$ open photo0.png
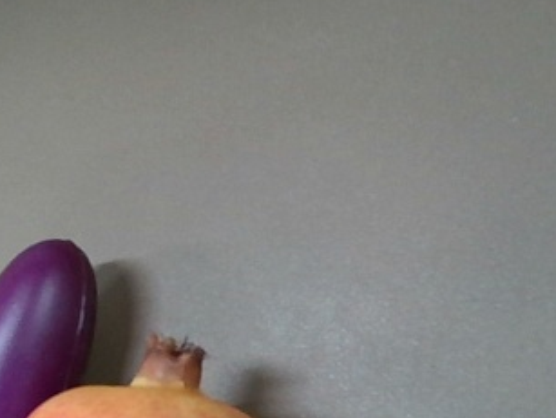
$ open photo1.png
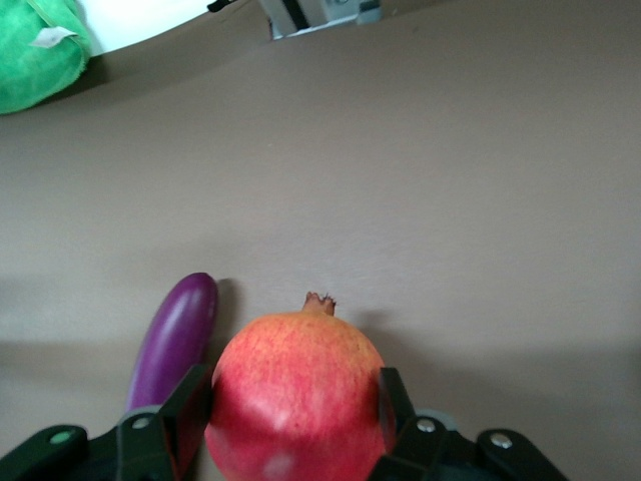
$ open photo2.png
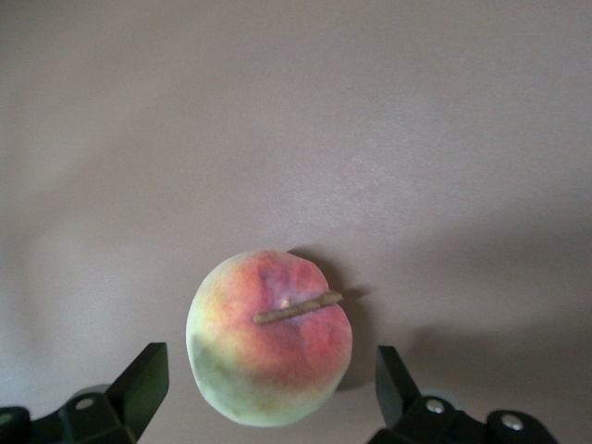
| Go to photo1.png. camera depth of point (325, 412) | 126mm |
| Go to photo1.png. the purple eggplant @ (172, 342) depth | 234mm |
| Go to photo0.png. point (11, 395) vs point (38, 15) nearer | point (11, 395) |
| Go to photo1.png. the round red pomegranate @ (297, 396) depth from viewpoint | 127mm |
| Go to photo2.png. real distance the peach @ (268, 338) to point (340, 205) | 84mm |
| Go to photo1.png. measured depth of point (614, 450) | 187mm |
